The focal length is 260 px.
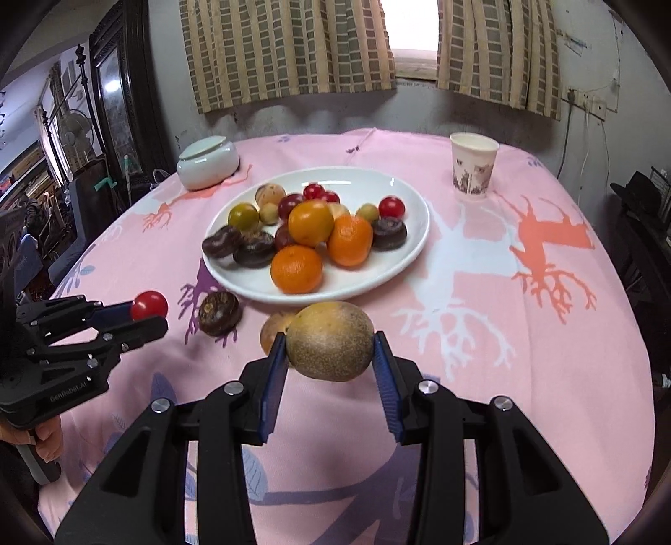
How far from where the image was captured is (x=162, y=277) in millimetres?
280

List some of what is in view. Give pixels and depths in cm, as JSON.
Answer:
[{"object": "dark brown flattened fruit", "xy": [219, 312], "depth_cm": 20.6}, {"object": "round speckled tan-yellow fruit", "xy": [330, 340], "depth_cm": 10.4}, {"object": "white paper cup", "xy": [474, 168], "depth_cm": 28.4}]

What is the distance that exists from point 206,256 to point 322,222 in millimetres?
123

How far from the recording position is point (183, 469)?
0.170ft

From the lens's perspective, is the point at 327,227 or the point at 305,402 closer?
the point at 305,402

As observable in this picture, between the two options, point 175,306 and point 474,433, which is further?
point 175,306

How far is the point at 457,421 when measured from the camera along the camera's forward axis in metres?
0.058

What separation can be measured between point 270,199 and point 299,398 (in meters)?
0.243

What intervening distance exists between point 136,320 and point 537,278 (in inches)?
13.65

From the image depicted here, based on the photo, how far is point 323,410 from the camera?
0.531ft

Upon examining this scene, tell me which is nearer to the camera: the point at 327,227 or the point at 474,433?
the point at 474,433

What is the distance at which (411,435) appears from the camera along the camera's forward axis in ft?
0.206

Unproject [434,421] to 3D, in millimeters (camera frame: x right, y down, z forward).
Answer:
(29, 41, 60)

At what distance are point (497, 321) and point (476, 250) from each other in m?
0.092

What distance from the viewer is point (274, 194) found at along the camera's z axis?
12.54 inches

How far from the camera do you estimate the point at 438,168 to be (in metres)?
0.386

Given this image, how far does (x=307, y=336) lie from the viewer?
106 mm

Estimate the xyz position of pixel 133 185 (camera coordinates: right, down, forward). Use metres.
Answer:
(-1.261, -0.564, 1.203)
